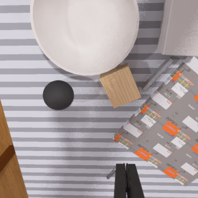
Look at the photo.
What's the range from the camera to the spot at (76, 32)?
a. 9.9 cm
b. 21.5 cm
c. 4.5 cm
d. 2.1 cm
b
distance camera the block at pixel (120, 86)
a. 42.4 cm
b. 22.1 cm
b
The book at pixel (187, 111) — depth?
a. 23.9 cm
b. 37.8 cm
a
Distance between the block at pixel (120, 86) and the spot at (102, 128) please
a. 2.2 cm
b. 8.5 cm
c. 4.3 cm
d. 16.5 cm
b
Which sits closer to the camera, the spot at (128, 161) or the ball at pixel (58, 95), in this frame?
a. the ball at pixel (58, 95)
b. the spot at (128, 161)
a
